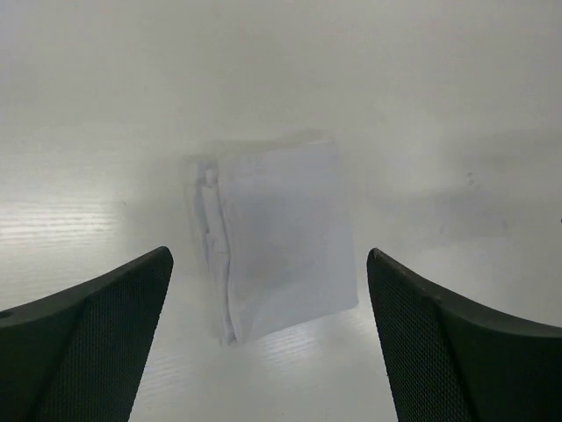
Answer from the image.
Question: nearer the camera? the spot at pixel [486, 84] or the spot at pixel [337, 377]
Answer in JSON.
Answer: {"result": "spot at pixel [337, 377]"}

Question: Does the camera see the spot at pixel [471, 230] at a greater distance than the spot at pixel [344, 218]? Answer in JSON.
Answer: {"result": true}

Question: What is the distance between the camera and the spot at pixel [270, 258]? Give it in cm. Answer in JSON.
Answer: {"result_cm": 36.8}

